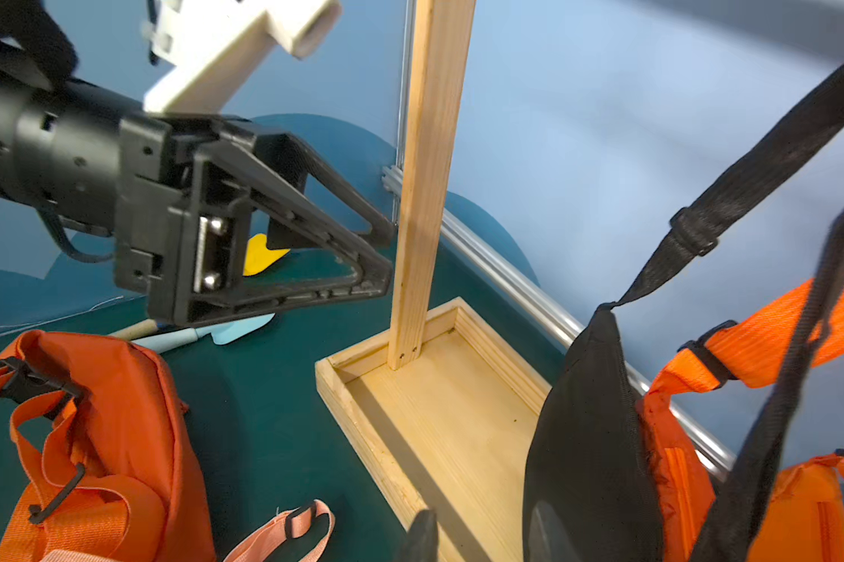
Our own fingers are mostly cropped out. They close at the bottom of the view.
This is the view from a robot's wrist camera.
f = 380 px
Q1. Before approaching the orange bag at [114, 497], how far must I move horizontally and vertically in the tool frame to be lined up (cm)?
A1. Left 29.1 centimeters, then down 16.5 centimeters.

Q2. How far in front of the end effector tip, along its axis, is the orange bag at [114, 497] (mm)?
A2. Approx. 146 millimeters.

